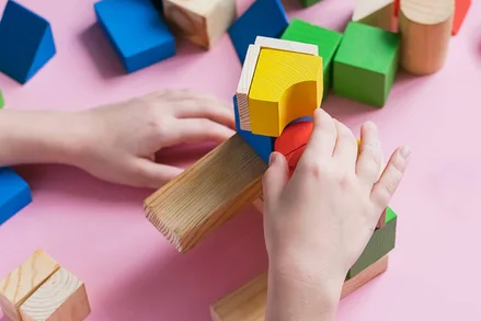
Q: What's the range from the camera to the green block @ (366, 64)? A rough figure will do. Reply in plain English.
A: Around 82 centimetres.
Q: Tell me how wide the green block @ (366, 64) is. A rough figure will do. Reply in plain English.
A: I'd put it at 4 centimetres.
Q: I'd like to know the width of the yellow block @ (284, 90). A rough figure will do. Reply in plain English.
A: 4 centimetres or so.
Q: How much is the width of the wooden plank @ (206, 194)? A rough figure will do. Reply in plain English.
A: Approximately 4 centimetres.
